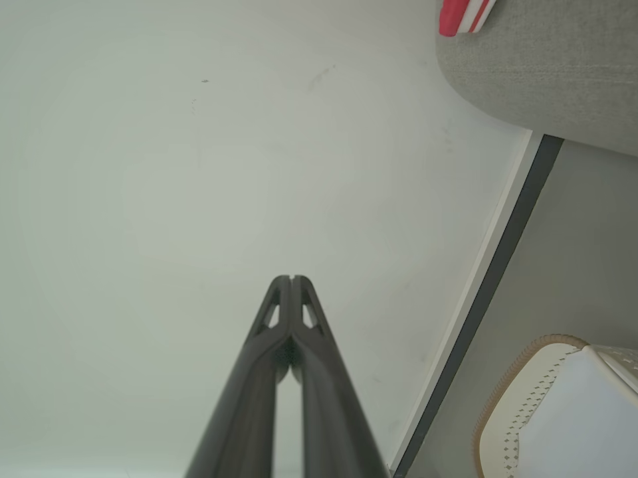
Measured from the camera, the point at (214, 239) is 22.7 in away.
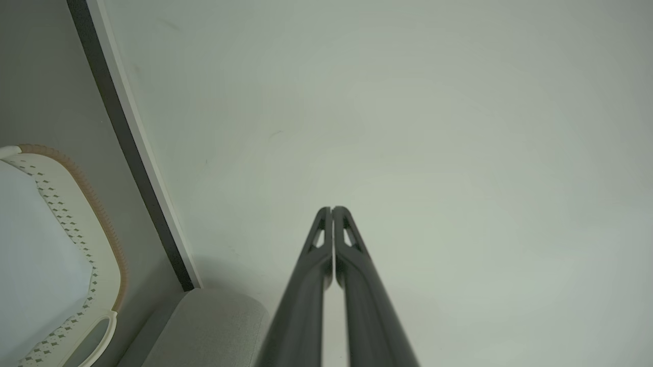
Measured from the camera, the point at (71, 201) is 14.0 in away.
